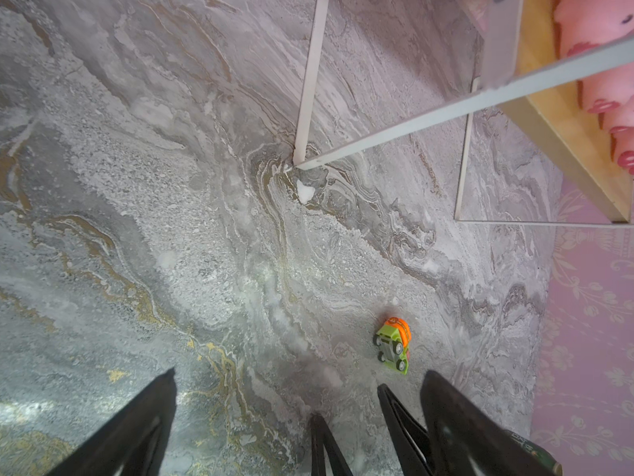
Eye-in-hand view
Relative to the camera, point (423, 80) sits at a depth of 34.8 cm.
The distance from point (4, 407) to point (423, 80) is 46.3 cm.
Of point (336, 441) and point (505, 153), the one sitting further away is point (505, 153).
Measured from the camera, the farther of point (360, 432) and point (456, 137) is point (456, 137).
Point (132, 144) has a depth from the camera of 16.4 cm.
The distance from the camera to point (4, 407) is 13.5 cm.
